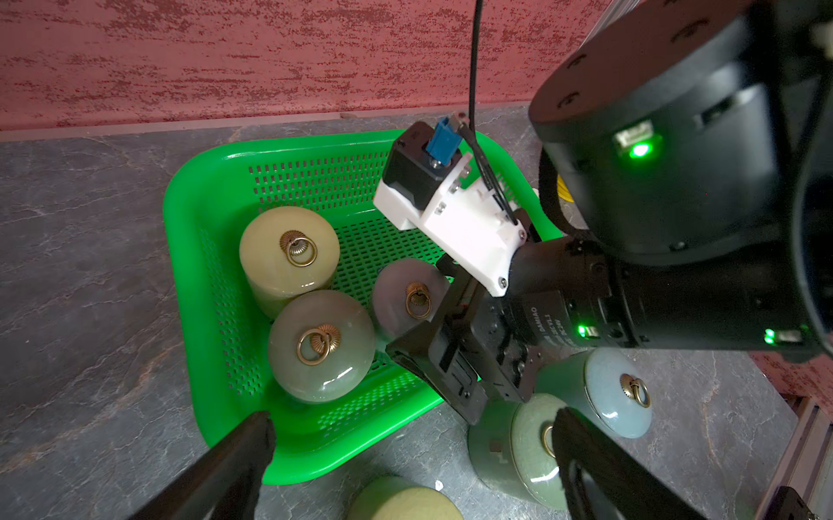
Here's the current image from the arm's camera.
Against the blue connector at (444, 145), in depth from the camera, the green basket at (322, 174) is farther.
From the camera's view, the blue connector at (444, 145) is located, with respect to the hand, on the right.
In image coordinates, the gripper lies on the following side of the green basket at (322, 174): right.
